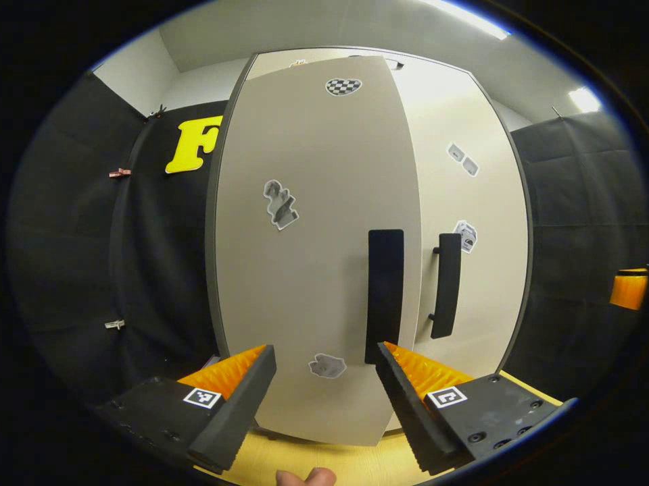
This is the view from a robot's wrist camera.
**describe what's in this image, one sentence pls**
A fisheye view of a pale cabinet with stickers and dark handles, one door slightly open, with a gripper with orange pads in front and black curtains on both sides.

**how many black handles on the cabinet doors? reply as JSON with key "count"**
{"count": 2}

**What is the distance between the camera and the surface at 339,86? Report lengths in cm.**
approx. 20.8 centimeters

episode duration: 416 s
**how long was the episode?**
416 s

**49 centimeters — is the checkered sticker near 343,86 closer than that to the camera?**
yes

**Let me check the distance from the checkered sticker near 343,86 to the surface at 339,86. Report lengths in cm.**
approx. 0.7 centimeters

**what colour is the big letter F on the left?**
The letter F is yellow.

